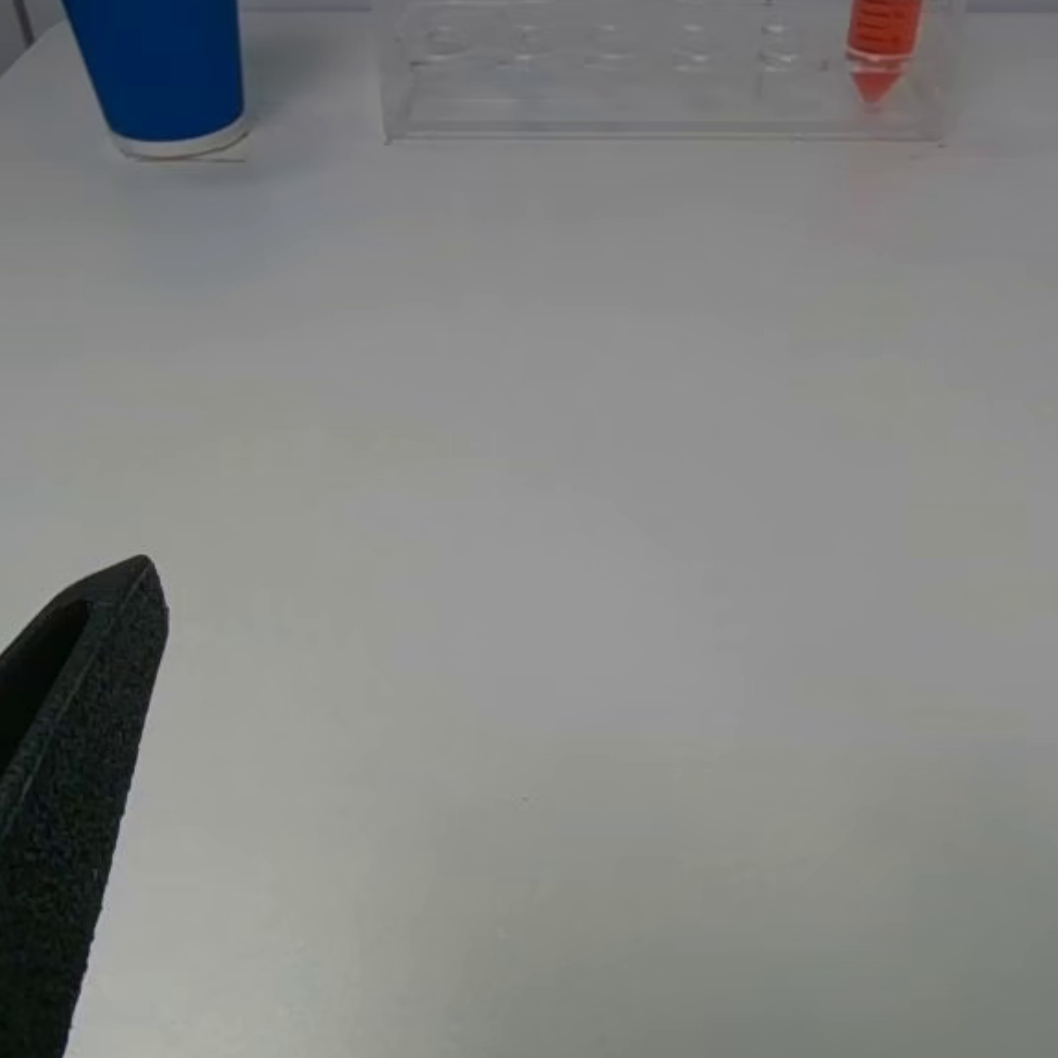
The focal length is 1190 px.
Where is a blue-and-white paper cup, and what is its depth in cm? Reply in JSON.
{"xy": [181, 72], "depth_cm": 48.4}
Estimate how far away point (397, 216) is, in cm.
47.2
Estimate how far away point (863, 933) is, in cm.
23.5
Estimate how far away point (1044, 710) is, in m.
0.277
